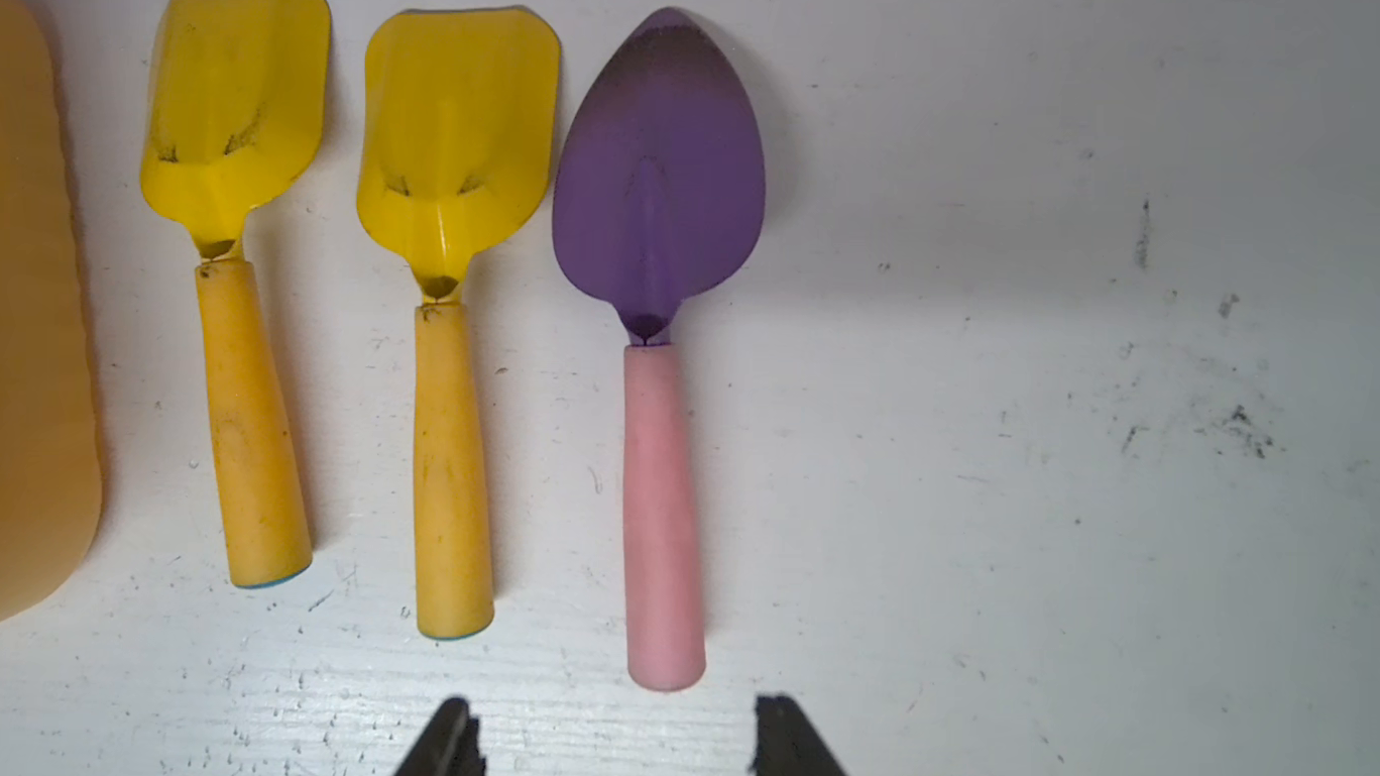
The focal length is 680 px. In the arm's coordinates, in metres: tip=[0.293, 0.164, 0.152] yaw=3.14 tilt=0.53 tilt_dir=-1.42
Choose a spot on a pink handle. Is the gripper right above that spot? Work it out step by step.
Pink handle: pixel (657, 490)
Going straight down, the gripper lands at: (645, 542)
Gap right in the image: about 0.003 m
Gap up in the image: about 0.015 m
Image right, in the arm's axes = (cos(yaw), sin(yaw)) = (cos(3.14), sin(3.14)) = (-1.000, 0.002)
Image up, in the arm's axes = (-sin(yaw), cos(yaw)) = (-0.002, -1.000)
Move = gap right * image right + gap up * image up = 0.003 * (-1.000, 0.002) + 0.015 * (-0.002, -1.000) = (-0.003, -0.015) m
Goal = tip + move = (0.293, 0.164) + (-0.003, -0.015) = (0.290, 0.149) m
Distance to move = sqrt((-0.003)^2 + (-0.015)^2) = 0.015 m
Lined up (within 0.02 m)? 0.015 < 0.02, so yes
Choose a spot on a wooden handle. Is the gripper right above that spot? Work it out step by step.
Wooden handle: pixel (260, 499)
Going straight down, the gripper lands at: (645, 542)
Gap right in the image: about -0.126 m
Gap up in the image: about 0.010 m
Image right, in the arm's axes = (cos(yaw), sin(yaw)) = (cos(3.14), sin(3.14)) = (-1.000, 0.002)
Image up, in the arm's axes = (-sin(yaw), cos(yaw)) = (-0.002, -1.000)
Move = gap right * image right + gap up * image up = -0.126 * (-1.000, 0.002) + 0.010 * (-0.002, -1.000) = (0.126, -0.010) m
Goal = tip + move = (0.293, 0.164) + (0.126, -0.010) = (0.419, 0.154) m
Distance to move = sqrt(0.126^2 + (-0.010)^2) = 0.126 m
Lined up (within 0.02 m)? 0.126 >= 0.02, so no
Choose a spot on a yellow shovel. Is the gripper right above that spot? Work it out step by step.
Yellow shovel: pixel (462, 75)
Going straight down, the gripper lands at: (645, 542)
Gap right in the image: about -0.063 m
Gap up in the image: about 0.144 m
Image right, in the arm's axes = (cos(yaw), sin(yaw)) = (cos(3.14), sin(3.14)) = (-1.000, 0.002)
Image up, in the arm's axes = (-sin(yaw), cos(yaw)) = (-0.002, -1.000)
Move = gap right * image right + gap up * image up = -0.063 * (-1.000, 0.002) + 0.144 * (-0.002, -1.000) = (0.063, -0.144) m
Goal = tip + move = (0.293, 0.164) + (0.063, -0.144) = (0.356, 0.020) m
Distance to move = sqrt(0.063^2 + (-0.144)^2) = 0.157 m
Lined up (within 0.02 m)? 0.157 >= 0.02, so no
